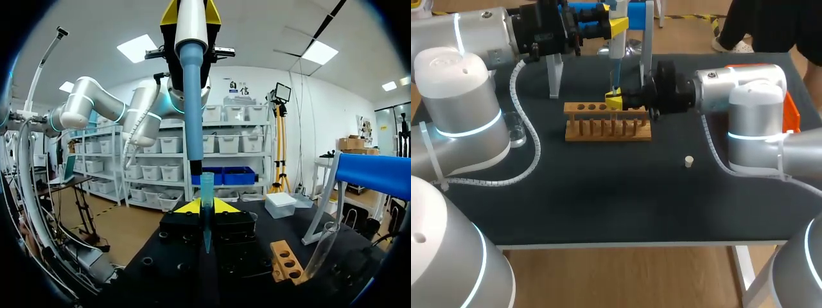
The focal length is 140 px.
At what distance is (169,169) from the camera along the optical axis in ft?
6.181

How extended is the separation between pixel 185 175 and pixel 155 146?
0.639 meters

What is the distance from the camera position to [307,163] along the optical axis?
2.171 meters

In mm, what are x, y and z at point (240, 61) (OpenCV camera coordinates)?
(602, -1653, 2090)

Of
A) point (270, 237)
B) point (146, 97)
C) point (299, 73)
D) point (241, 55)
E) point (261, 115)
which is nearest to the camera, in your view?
point (146, 97)

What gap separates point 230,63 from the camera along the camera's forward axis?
2191 mm

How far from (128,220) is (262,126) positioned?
250.8 cm

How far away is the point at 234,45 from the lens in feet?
5.425

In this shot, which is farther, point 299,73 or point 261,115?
point 299,73

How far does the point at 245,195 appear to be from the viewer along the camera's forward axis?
1.928 meters

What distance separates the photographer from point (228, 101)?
7.468 feet

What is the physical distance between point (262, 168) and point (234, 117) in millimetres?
1038

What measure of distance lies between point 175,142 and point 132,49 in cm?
171.6

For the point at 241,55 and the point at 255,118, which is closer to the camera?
the point at 255,118

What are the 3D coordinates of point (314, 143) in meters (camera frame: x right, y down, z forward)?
(2.169, -0.131, 2.147)

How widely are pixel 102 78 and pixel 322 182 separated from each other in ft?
17.684

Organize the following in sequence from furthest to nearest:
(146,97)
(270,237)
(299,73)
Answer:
(299,73)
(270,237)
(146,97)

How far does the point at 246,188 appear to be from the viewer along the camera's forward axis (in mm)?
2174

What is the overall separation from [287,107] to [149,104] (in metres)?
2.600

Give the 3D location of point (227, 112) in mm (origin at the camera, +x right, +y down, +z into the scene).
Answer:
(268, -522, 1809)

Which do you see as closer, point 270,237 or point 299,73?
point 270,237

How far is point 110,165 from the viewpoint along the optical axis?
2.496 m

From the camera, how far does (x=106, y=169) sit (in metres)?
2.510
